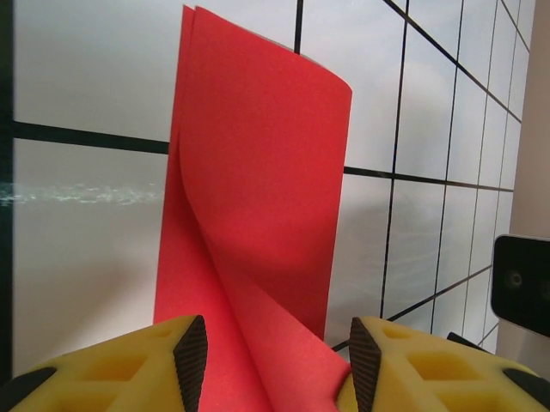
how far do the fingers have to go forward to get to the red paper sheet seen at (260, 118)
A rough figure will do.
about 7cm
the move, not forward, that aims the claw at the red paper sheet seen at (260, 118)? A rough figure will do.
1cm to the left; 4cm up
